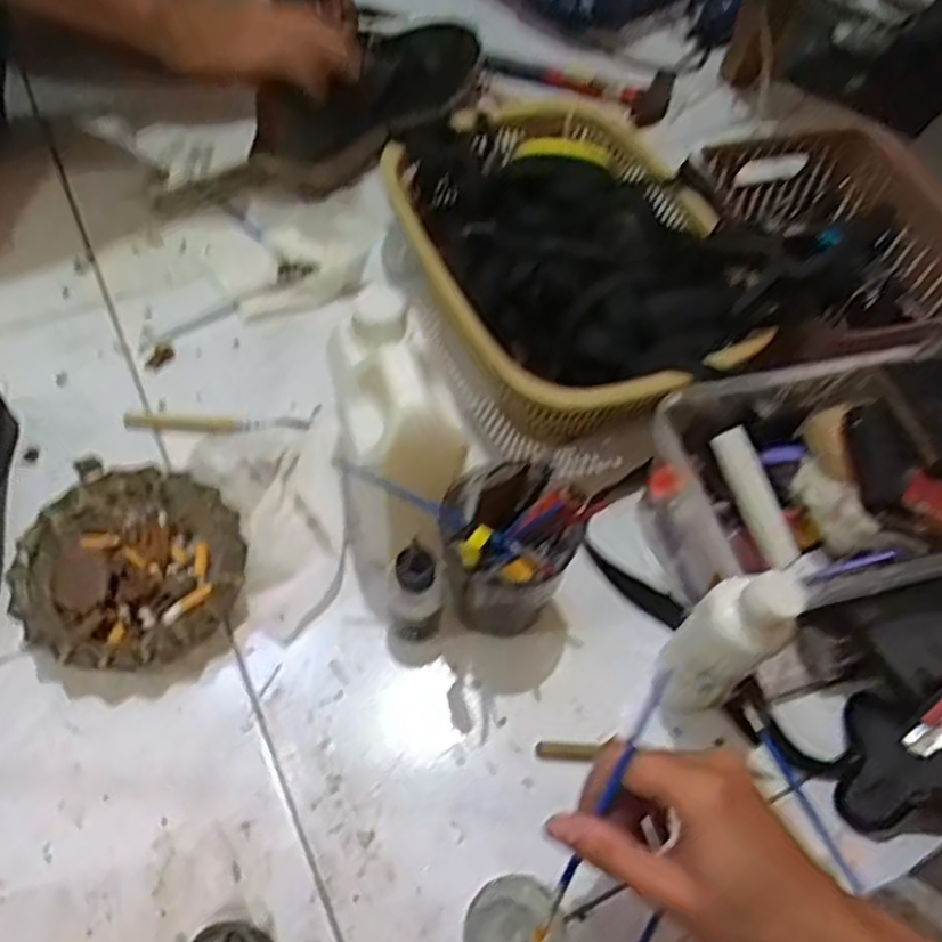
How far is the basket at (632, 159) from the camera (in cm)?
68.4
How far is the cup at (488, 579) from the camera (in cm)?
53.7
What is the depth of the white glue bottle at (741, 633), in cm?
49.0
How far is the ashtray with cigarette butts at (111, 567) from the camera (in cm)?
56.3
